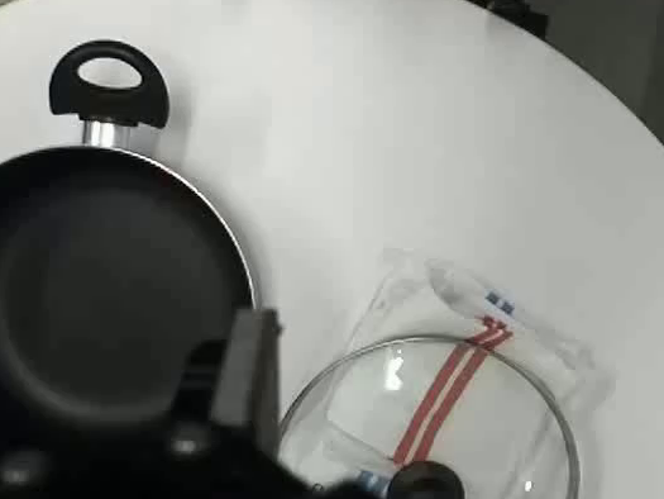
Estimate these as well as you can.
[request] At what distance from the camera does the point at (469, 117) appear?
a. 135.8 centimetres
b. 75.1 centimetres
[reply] b.
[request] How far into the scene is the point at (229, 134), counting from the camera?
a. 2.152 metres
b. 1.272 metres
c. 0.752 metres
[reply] c.
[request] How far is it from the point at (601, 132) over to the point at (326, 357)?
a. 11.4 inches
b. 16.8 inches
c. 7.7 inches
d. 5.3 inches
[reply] a.
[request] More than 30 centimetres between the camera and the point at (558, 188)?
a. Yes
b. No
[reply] a.
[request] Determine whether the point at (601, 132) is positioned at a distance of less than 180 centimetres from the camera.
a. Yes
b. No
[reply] a.
